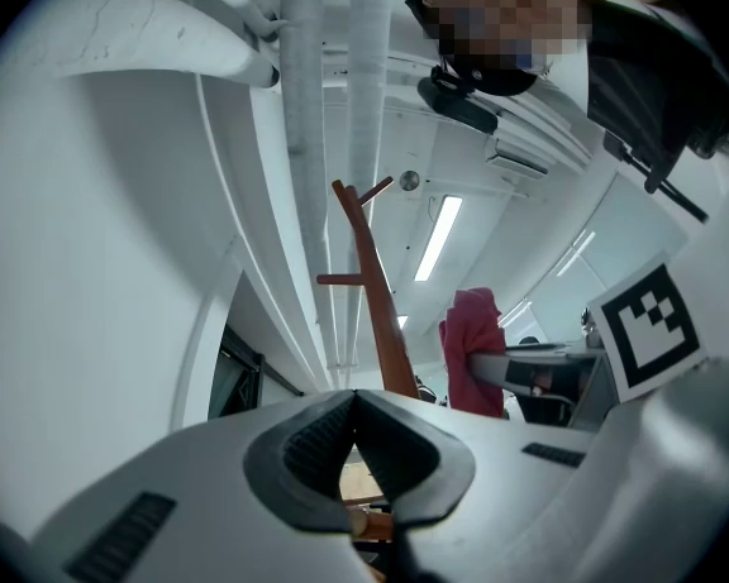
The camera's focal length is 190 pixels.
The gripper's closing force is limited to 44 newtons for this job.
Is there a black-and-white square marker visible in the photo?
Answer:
Yes, on the right.
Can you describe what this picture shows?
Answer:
A wide-angle view past a gripper's dark jaws shows a brown wooden stand with pegs, a reddish cloth hanging nearby, and a white room with ceiling pipes and lights.
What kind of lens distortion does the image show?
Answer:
Strong fisheye curvature.
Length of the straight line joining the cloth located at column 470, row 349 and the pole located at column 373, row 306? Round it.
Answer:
~0.11 meters
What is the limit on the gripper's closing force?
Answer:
The closing force is limited to 44 newtons.
